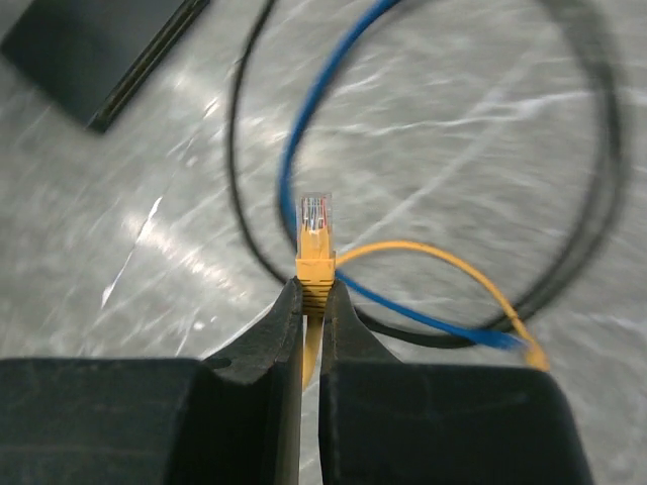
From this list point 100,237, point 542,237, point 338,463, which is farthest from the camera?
point 100,237

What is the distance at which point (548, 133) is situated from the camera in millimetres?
317

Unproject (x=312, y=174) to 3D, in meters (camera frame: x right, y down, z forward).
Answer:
(-0.015, -0.055, 0.332)

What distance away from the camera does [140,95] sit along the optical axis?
0.341 metres

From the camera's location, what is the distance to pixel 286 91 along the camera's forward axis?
332mm

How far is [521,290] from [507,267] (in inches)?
0.86

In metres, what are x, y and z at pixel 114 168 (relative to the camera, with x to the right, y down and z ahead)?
(-0.189, -0.063, 0.345)

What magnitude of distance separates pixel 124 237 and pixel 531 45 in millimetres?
375

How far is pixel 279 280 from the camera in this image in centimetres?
33.6

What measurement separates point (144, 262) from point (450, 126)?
284mm

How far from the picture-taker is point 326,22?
327 mm

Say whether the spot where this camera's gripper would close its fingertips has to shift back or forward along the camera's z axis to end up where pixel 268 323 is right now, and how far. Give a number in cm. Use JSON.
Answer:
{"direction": "back", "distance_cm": 5.0}

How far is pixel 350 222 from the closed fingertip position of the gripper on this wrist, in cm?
18.6

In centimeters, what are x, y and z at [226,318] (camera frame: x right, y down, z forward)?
(-8.9, 6.7, 34.2)

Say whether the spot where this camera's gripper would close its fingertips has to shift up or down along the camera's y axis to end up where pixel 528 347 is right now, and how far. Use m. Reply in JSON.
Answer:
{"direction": "down", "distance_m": 0.069}

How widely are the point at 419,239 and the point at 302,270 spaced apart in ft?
0.685

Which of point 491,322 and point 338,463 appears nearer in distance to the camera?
point 338,463

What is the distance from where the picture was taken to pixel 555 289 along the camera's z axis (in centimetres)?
32.1

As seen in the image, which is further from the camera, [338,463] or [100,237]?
[100,237]

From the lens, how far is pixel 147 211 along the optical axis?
1.129ft

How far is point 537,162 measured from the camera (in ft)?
1.045

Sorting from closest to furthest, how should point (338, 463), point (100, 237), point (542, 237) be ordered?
point (338, 463) < point (542, 237) < point (100, 237)

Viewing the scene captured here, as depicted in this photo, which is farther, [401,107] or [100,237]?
[100,237]

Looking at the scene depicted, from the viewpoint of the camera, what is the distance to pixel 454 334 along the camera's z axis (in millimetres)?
327

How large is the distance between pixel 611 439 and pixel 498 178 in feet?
0.762

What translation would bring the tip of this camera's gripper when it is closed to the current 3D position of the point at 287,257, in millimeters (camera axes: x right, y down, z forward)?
(-31, -4, 187)

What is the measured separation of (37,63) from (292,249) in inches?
10.10
